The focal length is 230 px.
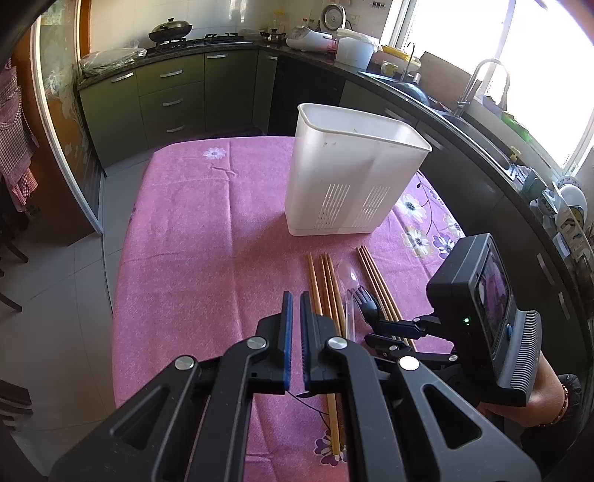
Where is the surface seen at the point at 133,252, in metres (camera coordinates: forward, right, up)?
(0.244, -0.209, -0.013)

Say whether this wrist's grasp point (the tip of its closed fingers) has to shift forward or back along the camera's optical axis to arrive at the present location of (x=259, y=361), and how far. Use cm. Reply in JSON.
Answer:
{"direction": "back", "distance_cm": 5.8}

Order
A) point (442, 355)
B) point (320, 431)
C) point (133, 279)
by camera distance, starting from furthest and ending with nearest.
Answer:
point (133, 279), point (320, 431), point (442, 355)

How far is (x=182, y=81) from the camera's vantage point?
1107mm

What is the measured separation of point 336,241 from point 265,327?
23.2 centimetres

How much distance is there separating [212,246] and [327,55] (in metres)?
1.472

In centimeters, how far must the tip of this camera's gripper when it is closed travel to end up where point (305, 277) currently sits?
14.0

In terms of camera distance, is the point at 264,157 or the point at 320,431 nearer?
the point at 320,431

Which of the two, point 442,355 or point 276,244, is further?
point 276,244

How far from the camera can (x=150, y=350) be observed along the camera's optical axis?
0.608 ft

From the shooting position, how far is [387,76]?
96.7 centimetres

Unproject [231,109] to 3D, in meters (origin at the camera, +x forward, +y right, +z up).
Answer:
(1.518, -0.492, 1.046)

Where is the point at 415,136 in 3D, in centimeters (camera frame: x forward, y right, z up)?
(22.3, 14.4, 12.6)

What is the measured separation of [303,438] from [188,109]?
180.1 cm

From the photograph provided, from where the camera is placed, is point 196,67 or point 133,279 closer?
point 133,279

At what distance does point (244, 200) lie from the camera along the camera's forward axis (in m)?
0.324

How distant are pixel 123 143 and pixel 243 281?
1.661 m

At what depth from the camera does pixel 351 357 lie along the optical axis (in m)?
0.070

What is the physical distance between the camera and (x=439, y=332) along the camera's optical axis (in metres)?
0.181

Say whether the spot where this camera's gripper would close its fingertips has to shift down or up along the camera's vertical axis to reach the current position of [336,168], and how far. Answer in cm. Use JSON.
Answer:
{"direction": "up", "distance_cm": 10.6}

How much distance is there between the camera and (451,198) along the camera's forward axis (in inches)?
26.63

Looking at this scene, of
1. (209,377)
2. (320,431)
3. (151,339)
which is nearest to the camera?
(209,377)

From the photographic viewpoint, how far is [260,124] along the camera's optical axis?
64.68 inches

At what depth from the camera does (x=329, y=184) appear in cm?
22.7

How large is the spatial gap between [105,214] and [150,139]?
640mm

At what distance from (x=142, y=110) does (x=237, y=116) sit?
773mm

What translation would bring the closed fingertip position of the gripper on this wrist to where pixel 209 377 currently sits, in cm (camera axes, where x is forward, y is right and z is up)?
(-6.7, -2.9, -1.1)
